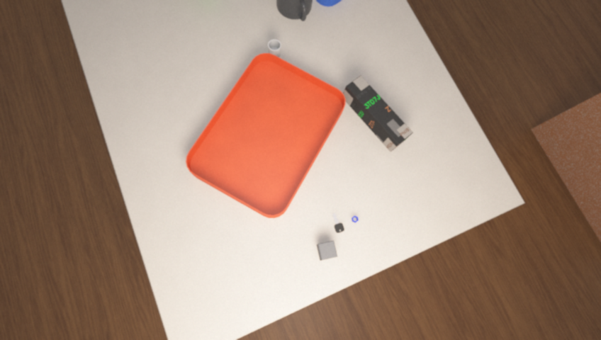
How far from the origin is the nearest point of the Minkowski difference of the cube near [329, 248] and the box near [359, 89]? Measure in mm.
241 millimetres
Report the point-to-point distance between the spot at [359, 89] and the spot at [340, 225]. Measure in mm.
297 millimetres
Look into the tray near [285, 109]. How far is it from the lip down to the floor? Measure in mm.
28 millimetres
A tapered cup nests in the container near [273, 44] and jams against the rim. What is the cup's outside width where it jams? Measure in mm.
26 millimetres
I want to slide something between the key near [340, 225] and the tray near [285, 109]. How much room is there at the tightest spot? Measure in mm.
89 millimetres
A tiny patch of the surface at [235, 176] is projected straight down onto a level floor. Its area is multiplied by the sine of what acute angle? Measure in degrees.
90 deg
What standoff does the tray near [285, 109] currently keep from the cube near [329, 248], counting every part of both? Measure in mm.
93 millimetres
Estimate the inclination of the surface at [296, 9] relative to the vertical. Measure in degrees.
0 deg
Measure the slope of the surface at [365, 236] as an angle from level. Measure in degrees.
0 deg
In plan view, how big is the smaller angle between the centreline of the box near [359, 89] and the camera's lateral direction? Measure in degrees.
51 deg
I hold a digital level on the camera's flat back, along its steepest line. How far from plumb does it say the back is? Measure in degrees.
74 deg
